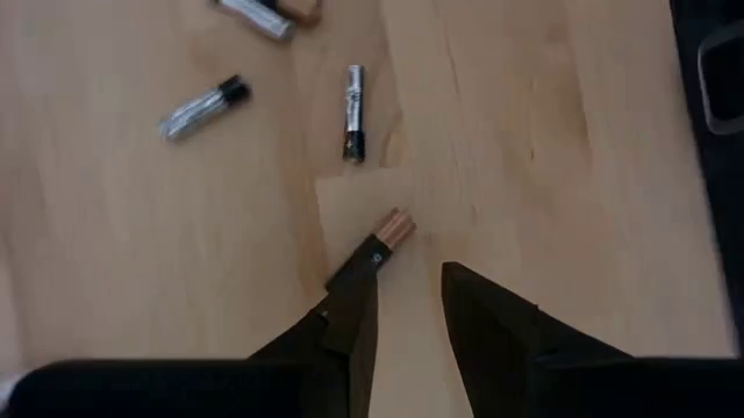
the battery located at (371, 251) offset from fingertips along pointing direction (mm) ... 58
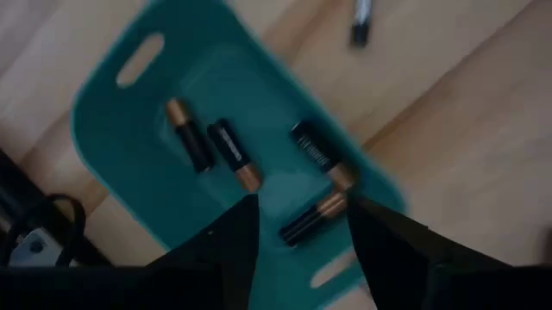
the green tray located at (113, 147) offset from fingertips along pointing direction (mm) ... 47
